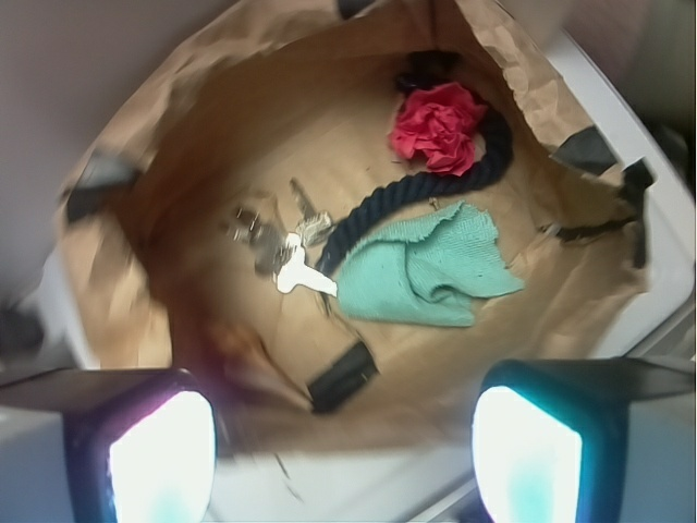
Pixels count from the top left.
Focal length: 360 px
Determine whether pixel (x=312, y=119) is positioned at a distance of less than 20 centimetres from the camera.
Answer: No
Of the two, pixel (x=557, y=145) and pixel (x=359, y=263), which is closest to the camera?
Answer: Pixel (x=557, y=145)
ok so pixel (x=587, y=292) and pixel (x=17, y=301), which one is further away from the camera in this shot
Answer: Pixel (x=17, y=301)
What depth would a depth sensor at the camera report for pixel (x=76, y=80) in centimetres?
Answer: 17.6 centimetres
Determine the distance from pixel (x=359, y=263) to pixel (x=17, y=301). Use centimetres.
Answer: 27.3 centimetres
How far is pixel (x=217, y=191) from me, looking through this camera in centimetres?
Answer: 25.8 centimetres
Measure pixel (x=312, y=119) to pixel (x=217, y=191), straight line. Use centimetres.
Answer: 8.6 centimetres
